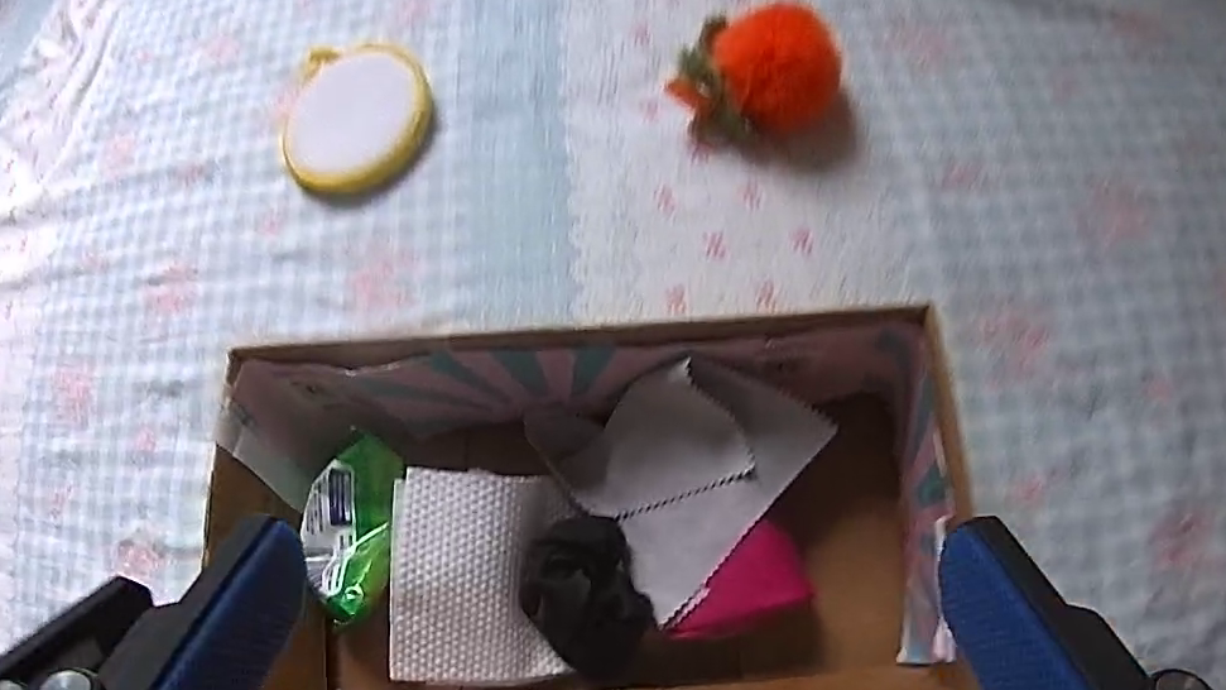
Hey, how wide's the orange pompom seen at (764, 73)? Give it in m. about 0.089 m
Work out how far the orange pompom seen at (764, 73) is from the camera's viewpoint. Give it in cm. about 39.7 cm
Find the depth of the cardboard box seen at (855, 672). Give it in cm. about 31.0 cm
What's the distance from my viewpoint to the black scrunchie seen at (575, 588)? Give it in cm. about 30.9 cm
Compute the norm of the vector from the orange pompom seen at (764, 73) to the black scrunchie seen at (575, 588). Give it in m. about 0.275 m
